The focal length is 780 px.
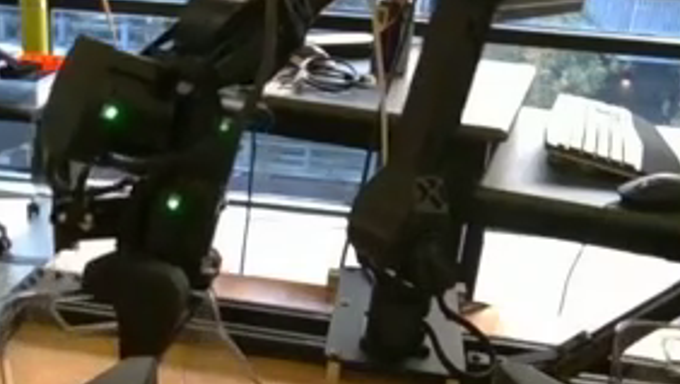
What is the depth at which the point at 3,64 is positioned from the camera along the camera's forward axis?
2.057m

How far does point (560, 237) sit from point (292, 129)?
412mm

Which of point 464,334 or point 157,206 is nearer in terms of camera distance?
point 157,206

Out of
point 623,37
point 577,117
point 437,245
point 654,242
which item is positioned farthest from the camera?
point 623,37

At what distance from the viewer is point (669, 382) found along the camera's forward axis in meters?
0.739

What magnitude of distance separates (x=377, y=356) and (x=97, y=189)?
1.088ft

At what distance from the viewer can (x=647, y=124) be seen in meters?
1.511

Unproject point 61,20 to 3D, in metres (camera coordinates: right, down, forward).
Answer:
(-1.272, -0.778, 3.502)

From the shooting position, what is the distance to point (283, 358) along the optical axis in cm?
74.0

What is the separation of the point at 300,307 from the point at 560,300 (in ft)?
1.419

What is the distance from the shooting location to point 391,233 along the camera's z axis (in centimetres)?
67.7

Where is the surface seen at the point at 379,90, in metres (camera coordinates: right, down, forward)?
(0.056, -0.151, 1.214)

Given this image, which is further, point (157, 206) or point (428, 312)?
point (428, 312)

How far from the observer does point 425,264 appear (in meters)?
0.688

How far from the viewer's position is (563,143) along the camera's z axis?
4.063 ft

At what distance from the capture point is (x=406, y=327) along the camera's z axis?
72.1 cm

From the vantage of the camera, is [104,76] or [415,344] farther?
[415,344]

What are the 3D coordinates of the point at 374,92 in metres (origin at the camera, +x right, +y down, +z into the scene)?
(0.049, -0.150, 1.237)

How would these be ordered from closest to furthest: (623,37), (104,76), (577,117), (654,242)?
(104,76) → (654,242) → (577,117) → (623,37)

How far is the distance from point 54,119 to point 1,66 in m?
1.766

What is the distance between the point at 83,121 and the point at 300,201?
121.06 inches

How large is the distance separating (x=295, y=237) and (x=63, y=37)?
144.2 centimetres

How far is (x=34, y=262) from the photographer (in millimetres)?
2925
